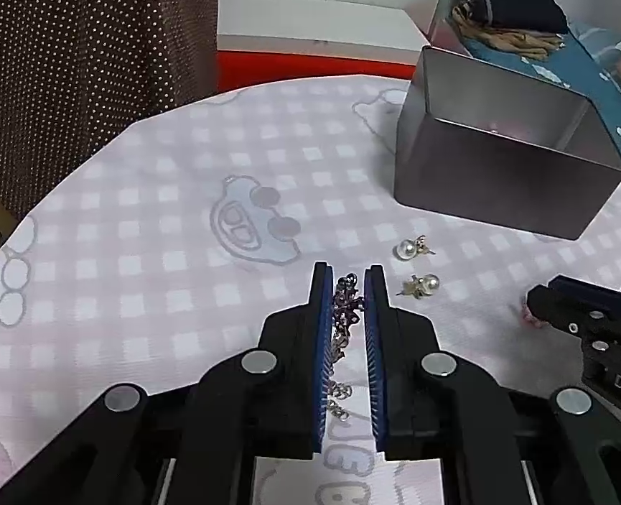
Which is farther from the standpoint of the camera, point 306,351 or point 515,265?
point 515,265

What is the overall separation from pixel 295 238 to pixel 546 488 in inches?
7.81

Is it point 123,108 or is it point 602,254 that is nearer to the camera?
point 602,254

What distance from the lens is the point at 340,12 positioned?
1.153 metres

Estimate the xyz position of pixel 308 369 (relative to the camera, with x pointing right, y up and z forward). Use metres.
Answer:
(-0.001, -0.023, 0.083)

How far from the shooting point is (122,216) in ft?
0.770

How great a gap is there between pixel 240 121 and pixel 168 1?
1.235 ft

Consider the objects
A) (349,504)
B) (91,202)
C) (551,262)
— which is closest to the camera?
(349,504)

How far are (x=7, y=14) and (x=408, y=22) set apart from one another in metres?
1.107

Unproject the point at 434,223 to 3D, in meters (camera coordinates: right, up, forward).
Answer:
(0.077, 0.017, 0.267)

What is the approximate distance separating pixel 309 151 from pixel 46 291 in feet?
0.615

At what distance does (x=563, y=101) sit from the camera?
282 millimetres

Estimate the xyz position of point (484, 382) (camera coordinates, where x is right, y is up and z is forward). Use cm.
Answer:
(3.0, -2.5, 7.3)

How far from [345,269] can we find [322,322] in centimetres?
14.2

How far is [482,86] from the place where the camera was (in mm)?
288

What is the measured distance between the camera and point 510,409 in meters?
0.065

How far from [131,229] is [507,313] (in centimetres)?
21.4

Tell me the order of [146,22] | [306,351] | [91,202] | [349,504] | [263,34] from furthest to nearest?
[263,34], [146,22], [91,202], [349,504], [306,351]

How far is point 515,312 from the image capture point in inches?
9.16

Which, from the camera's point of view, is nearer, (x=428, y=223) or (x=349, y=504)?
(x=349, y=504)

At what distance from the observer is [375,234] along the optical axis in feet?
0.838

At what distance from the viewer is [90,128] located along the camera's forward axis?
0.573 meters

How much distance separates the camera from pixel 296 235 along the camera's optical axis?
24.7 centimetres
